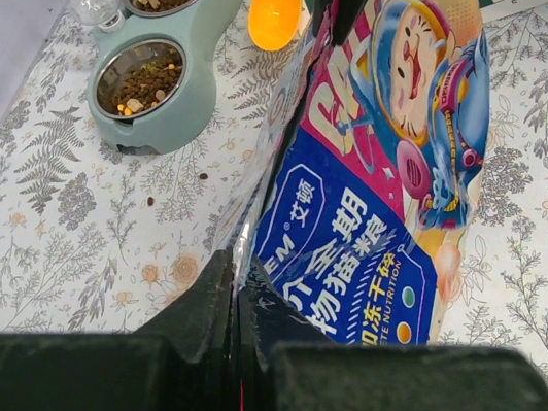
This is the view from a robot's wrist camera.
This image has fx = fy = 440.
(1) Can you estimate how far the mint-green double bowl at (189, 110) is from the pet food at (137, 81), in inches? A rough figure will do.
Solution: 3 inches
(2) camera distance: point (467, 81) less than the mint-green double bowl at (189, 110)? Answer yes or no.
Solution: yes
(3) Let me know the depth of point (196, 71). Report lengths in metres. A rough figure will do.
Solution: 0.50 metres
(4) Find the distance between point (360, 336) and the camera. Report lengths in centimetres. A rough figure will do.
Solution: 22 centimetres
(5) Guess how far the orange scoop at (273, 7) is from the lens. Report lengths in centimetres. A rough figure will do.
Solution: 52 centimetres
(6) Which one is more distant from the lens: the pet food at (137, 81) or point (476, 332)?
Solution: the pet food at (137, 81)
